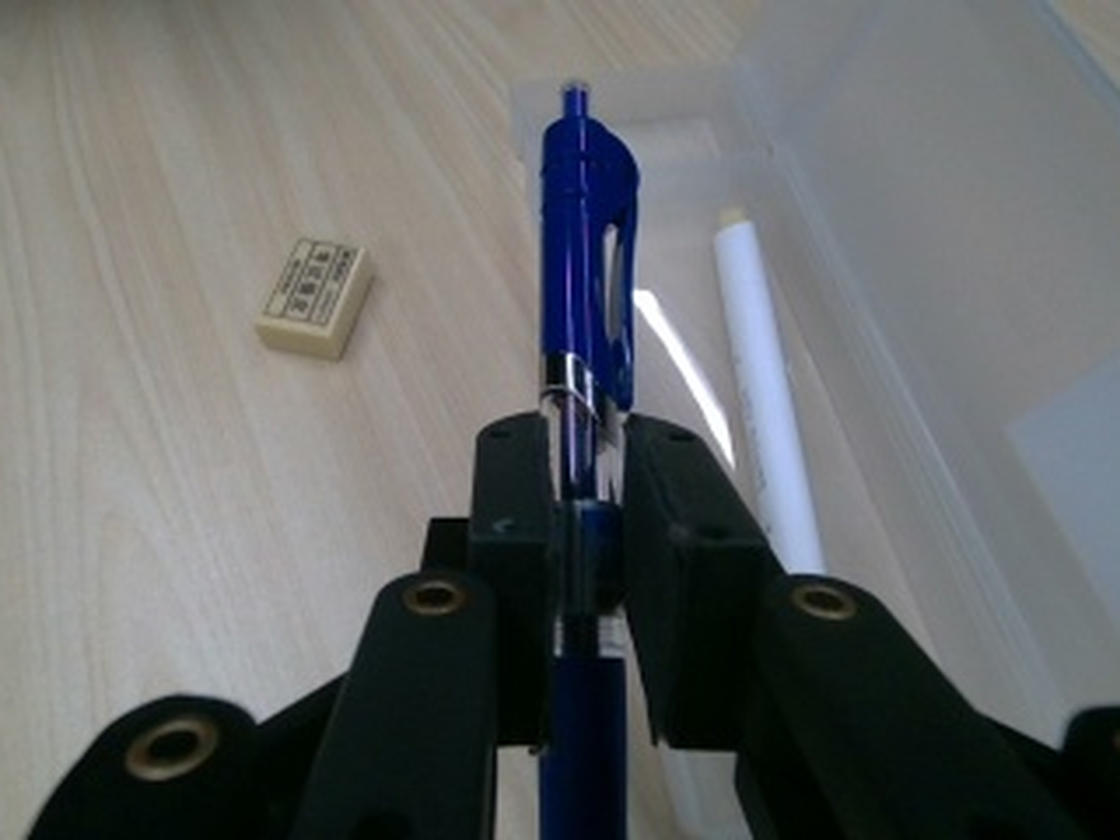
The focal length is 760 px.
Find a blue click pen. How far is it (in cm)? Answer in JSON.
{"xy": [586, 173], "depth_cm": 9.7}
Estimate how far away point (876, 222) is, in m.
0.190
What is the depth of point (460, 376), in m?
0.209
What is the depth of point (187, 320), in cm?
21.7
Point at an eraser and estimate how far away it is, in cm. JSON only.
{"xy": [302, 323], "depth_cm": 20.1}
